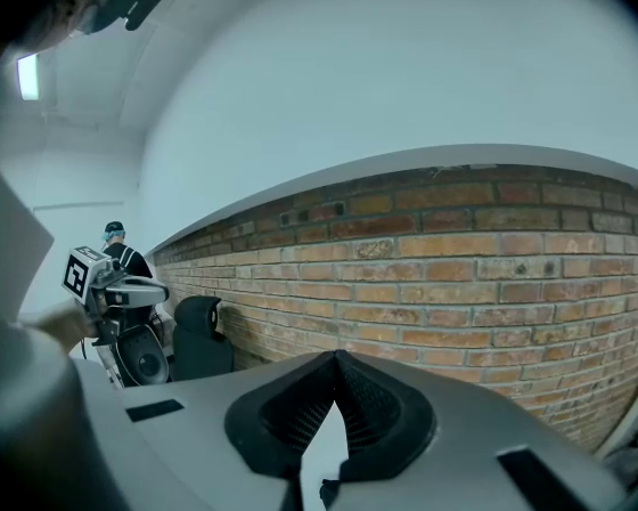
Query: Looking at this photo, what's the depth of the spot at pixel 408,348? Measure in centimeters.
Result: The camera is 38.8 cm from the spot at pixel 408,348.
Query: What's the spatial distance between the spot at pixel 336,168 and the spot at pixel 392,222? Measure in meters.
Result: About 0.188 m apart.
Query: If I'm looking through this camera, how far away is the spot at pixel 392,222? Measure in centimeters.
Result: That's 39.7 cm.
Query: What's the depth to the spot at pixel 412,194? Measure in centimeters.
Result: Roughly 36.5 cm.
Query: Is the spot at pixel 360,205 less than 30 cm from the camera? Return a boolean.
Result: false
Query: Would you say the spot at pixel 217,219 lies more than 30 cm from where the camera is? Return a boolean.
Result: true
